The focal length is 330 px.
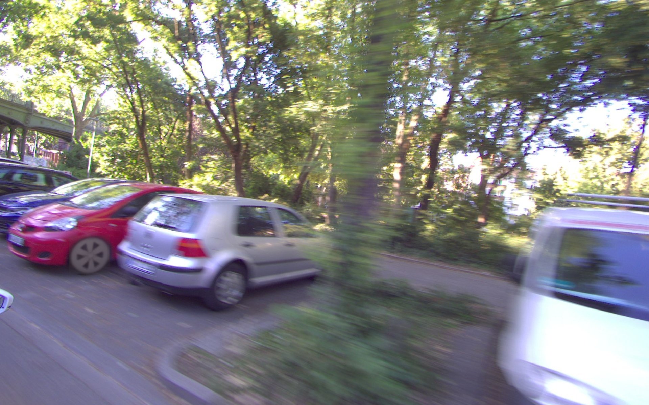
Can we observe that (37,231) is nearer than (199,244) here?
No

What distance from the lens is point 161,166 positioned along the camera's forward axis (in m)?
23.9

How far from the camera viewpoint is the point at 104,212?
5.36 m

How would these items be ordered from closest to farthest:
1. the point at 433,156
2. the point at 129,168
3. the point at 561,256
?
the point at 561,256 < the point at 433,156 < the point at 129,168

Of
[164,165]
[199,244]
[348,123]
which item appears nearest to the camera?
[348,123]

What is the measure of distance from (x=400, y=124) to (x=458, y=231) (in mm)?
10125

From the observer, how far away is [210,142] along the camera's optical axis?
18.0 m

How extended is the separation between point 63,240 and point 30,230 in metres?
0.60

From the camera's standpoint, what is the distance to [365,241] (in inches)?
108

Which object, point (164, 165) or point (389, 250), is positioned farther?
point (164, 165)

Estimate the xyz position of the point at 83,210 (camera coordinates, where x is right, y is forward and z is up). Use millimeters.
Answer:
(-3809, 5241, 15)

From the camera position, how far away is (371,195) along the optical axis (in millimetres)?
2770

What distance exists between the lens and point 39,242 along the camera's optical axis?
4749 millimetres

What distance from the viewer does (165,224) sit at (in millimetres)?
4114

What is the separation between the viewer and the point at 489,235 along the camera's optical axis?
948 centimetres

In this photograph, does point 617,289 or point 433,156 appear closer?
point 617,289

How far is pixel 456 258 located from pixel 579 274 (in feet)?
22.3

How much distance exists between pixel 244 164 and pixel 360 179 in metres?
17.1

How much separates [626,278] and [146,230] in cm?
526

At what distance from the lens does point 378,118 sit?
261 cm

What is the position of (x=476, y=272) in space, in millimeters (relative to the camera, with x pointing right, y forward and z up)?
(4094, 9051, -1605)

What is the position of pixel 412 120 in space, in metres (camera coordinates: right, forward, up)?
(0.68, 2.61, 0.69)

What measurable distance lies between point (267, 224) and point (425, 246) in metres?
6.93
